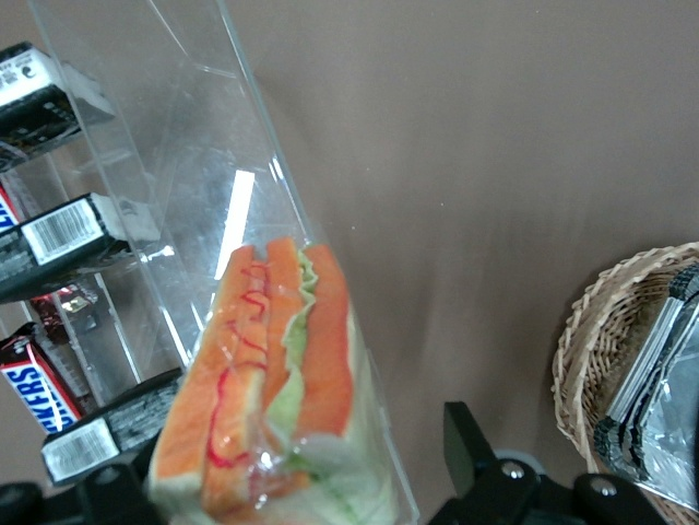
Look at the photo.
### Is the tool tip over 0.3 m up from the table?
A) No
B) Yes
A

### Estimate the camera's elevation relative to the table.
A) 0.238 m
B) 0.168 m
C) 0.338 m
C

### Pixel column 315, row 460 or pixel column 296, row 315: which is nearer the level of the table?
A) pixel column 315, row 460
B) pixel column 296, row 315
B

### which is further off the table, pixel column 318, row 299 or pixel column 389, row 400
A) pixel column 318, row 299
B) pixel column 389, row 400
A

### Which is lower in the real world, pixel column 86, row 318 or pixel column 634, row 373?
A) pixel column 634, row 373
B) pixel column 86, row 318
B

